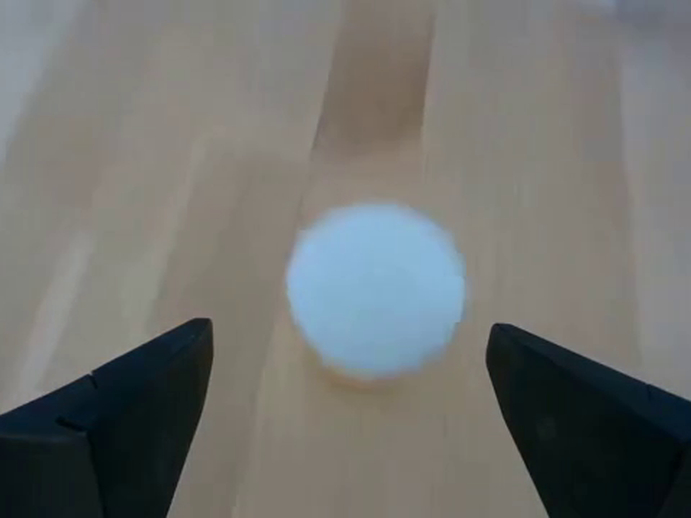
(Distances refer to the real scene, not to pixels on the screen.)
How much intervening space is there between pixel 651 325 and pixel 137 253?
212 millimetres

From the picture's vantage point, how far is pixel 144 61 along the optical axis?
23.5 cm

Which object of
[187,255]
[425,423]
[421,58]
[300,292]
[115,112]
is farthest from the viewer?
[421,58]

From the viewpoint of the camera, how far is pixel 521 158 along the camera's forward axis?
0.22 metres

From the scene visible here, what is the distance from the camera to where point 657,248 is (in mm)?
207

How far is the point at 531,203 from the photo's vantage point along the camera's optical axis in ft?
0.70

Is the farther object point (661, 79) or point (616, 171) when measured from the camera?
point (661, 79)

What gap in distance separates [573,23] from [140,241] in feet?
0.82

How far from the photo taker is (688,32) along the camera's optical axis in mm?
260

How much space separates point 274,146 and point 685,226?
185mm

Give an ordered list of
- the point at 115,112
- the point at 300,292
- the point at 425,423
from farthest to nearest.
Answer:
1. the point at 115,112
2. the point at 425,423
3. the point at 300,292

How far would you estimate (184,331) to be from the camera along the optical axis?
0.09 metres

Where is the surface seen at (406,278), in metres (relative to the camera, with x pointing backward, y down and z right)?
(-0.126, 0.005, 0.016)

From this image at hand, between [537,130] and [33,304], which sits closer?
[33,304]

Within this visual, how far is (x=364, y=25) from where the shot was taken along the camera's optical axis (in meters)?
0.25

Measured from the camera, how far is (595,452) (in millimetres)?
74

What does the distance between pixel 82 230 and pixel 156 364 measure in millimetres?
148

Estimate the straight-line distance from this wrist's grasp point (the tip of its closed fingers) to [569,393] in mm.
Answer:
47

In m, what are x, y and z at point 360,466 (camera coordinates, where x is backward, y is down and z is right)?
(-0.165, 0.074, 0.005)

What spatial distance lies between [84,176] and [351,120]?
0.13 metres

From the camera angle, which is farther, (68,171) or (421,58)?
(421,58)

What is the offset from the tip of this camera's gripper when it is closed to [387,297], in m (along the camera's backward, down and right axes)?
(-0.014, -0.010, 0.009)

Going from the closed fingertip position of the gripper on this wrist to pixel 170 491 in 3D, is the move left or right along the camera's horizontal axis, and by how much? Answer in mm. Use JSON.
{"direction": "left", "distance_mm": 33}

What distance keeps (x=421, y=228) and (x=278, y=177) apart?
0.10 m

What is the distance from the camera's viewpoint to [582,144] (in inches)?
8.93

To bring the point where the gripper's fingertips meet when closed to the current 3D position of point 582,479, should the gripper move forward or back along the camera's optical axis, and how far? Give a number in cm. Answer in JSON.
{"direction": "back", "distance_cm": 3.3}

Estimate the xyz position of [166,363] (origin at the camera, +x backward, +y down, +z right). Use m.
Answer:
(-0.078, 0.018, -0.031)
